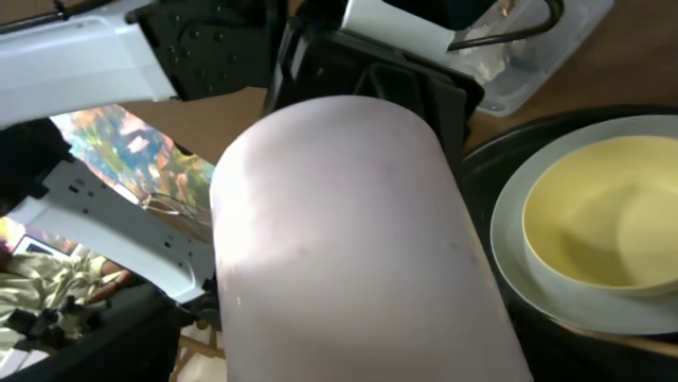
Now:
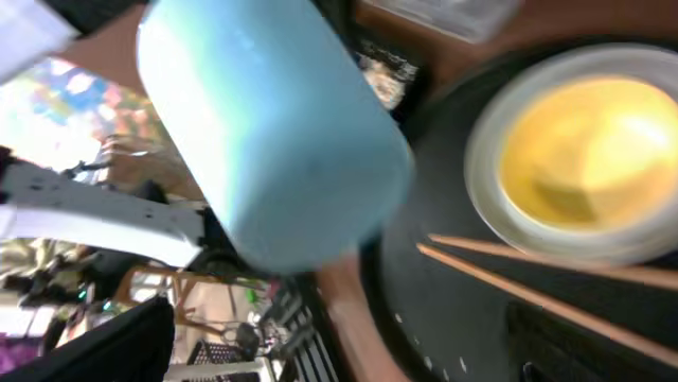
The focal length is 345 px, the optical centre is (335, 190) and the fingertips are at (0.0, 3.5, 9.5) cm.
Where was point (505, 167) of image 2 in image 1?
[528, 221]
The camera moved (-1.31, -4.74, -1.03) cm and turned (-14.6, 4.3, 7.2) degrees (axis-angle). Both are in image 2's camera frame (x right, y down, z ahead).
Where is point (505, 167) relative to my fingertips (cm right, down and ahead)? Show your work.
Same point in image 1: (528, 221)
Lens distortion: small
Without the rotation = (528, 221) rotated by (14.6, -4.3, -7.2) degrees = (495, 111)
Disparity in y = 111 - 167 = -56 px
Pixels from centre = 111 - 190 = -79 px
Depth = (focal length * move down - pixels from centre * move ahead) / disparity = (345 * (-4.74) - (-79) * (-1.03)) / (-56) = (-1635.3 - 81.37) / (-56) = -1716.67 / (-56) = 30.7 cm
Right of the camera = (x - centre x) * depth / focal length = (505 - 335) * 30.7 / 345 = 15.1 cm
Down from the camera = (y - centre y) * depth / focal length = (167 - 190) * 30.7 / 345 = -2.0 cm
Offset = (right, down, depth) - fingertips = (15.1, -2.0, 30.7) - (0.0, 3.5, 9.5) = (15.1, -5.5, 21.2) cm
Is that point where the fingertips would close? no
